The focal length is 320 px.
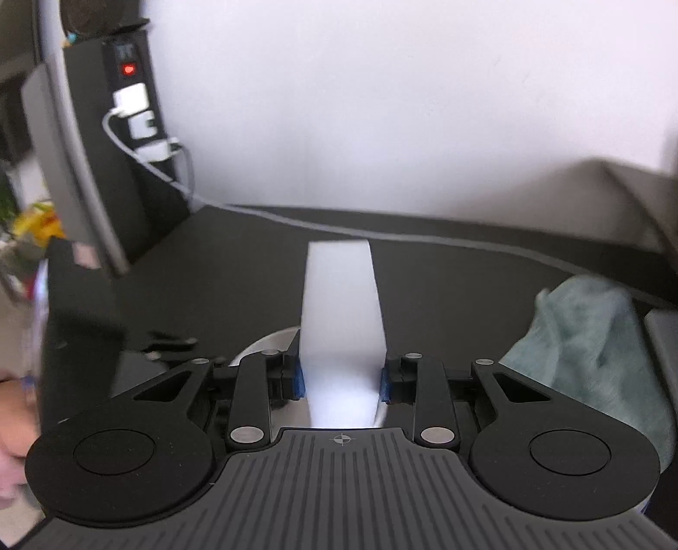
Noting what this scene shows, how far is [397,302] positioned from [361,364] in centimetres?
22.9

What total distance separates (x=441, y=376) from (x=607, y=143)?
435 millimetres

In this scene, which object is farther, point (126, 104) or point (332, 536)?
point (126, 104)

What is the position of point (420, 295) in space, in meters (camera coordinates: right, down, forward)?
(0.085, 0.022, 0.332)

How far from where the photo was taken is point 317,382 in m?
0.109

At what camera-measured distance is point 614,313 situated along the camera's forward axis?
0.759 ft

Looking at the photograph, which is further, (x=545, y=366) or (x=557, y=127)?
(x=557, y=127)

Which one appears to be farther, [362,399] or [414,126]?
[414,126]

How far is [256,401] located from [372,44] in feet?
1.396

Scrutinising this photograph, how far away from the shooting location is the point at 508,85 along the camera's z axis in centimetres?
31.0

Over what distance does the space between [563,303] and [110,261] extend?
0.724 m

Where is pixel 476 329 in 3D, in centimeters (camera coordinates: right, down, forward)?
(13.1, 5.1, 28.7)

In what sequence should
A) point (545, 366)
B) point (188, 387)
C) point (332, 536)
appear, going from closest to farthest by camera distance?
1. point (332, 536)
2. point (188, 387)
3. point (545, 366)

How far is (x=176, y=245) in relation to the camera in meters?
0.492

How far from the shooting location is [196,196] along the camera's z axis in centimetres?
61.4

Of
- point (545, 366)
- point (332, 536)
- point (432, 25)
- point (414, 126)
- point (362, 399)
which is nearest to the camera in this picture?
point (332, 536)

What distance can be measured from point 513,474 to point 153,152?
63.3 centimetres

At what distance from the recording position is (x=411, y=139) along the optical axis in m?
0.406

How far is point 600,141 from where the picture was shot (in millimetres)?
295

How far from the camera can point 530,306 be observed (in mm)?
295

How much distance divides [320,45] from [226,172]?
29.0 centimetres

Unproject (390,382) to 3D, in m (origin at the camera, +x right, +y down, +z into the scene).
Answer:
(0.017, 0.034, 0.100)

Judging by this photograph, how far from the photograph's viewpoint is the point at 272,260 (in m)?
0.418
